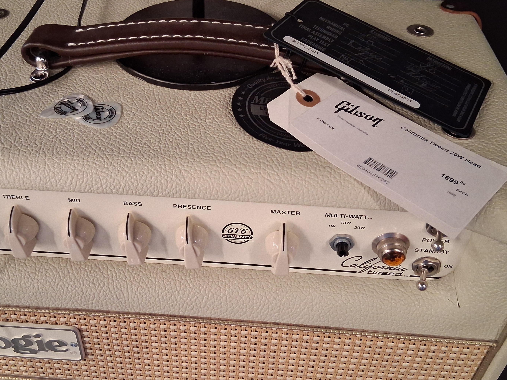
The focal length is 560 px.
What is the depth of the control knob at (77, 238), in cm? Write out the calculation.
Endpoints: (83, 217), (72, 260)
Physical span ≈ 2.4 cm
Apparent span = √((83 − 72)² + (260 − 217)²) = 44 px
Depth = focal length × physical span ÷ apparent span = 560 × 2.4 ÷ 44 = 30.5 cm
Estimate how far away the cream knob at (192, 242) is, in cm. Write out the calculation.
Endpoints: (196, 223), (185, 267)
Physical span ≈ 2.4 cm
Apparent span = √((196 − 185)² + (267 − 223)²) = 45 px
Depth = focal length × physical span ÷ apparent span = 560 × 2.4 ÷ 45 = 29.9 cm
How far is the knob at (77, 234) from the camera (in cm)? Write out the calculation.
Endpoints: (82, 217), (73, 261)
Physical span ≈ 2.4 cm
Apparent span = √((82 − 73)² + (261 − 217)²) = 45 px
Depth = focal length × physical span ÷ apparent span = 560 × 2.4 ÷ 45 = 29.9 cm
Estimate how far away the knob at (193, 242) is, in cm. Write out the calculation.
Endpoints: (190, 215), (190, 269)
Physical span ≈ 2.8 cm
Apparent span = 269 − 215 = 54 px
Depth = focal length × physical span ÷ apparent span = 560 × 2.8 ÷ 54 = 29.0 cm
